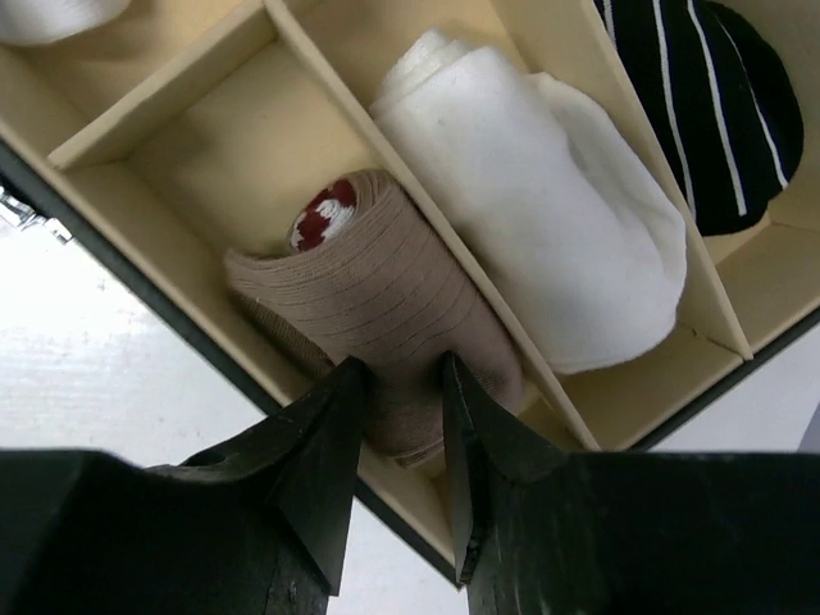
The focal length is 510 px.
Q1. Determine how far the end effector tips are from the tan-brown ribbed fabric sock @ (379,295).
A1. Approximately 1.5 inches.

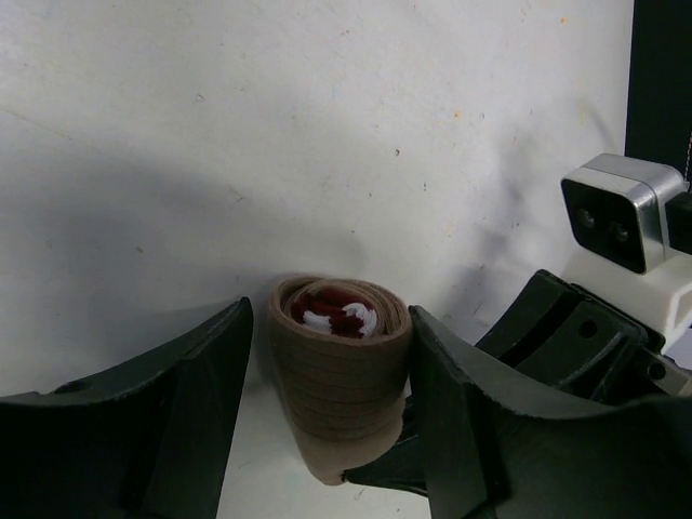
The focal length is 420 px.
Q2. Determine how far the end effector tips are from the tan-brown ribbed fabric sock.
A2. Approximately 1.2 inches.

